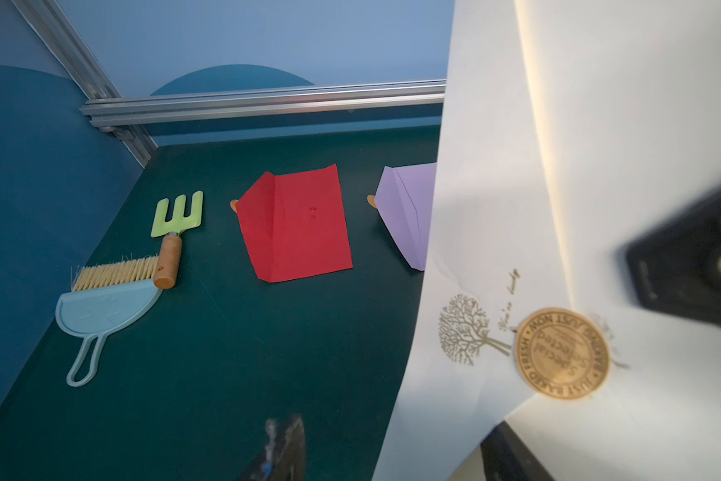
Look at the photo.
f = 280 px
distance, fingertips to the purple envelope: 39 cm
